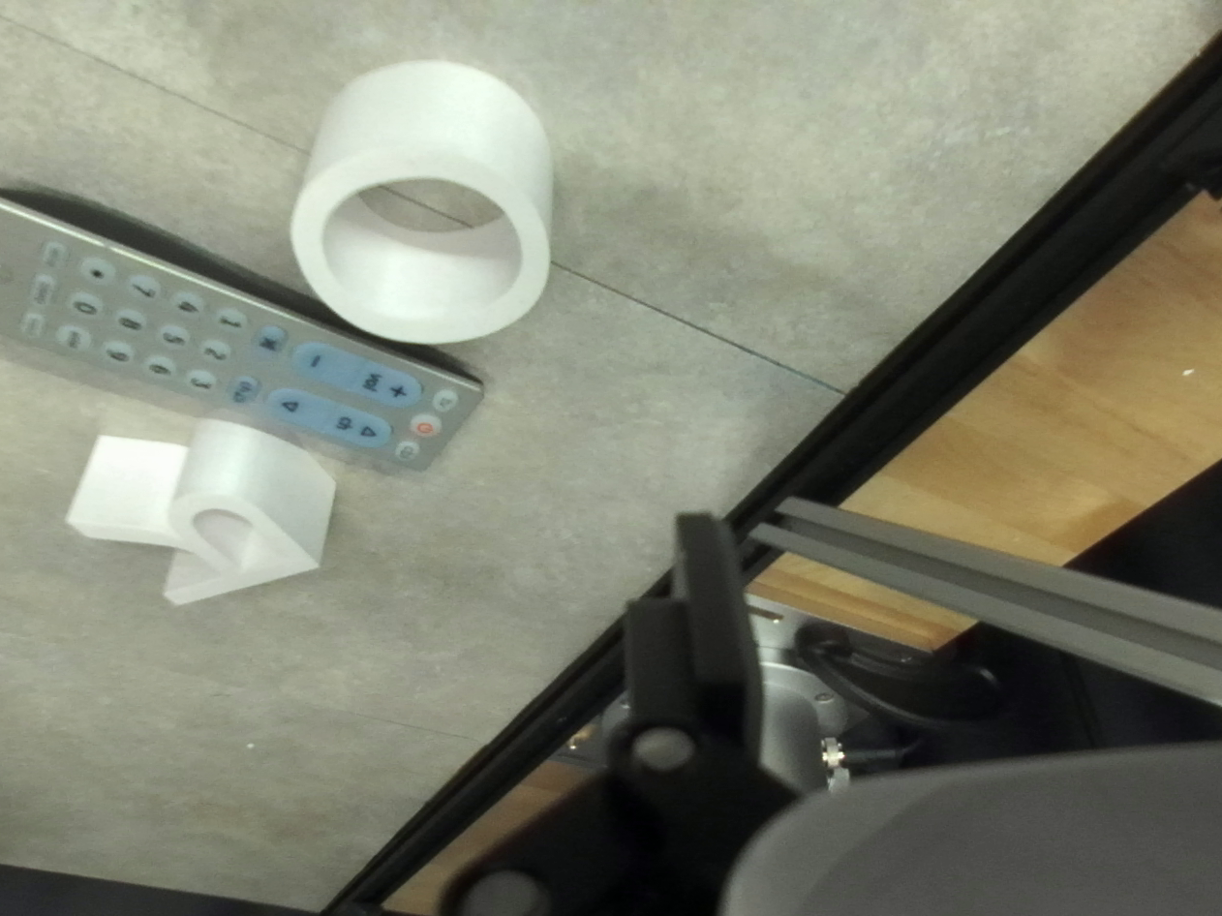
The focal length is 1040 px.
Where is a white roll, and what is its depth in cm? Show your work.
Pixel: (429, 121)
Edge pixels: (416, 341), (427, 61)
Size in pixels = sqrt((427 - 416)^2 + (341 - 61)^2) = 280 px
Real size: about 7.2 cm
Depth = focal length * real size / size in pixels = 1040 * 7.2 / 280 = 26.7 cm
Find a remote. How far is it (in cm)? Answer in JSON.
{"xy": [68, 277], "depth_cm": 28.9}
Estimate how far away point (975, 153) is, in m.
0.295
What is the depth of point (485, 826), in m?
0.666
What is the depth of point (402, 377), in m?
0.330
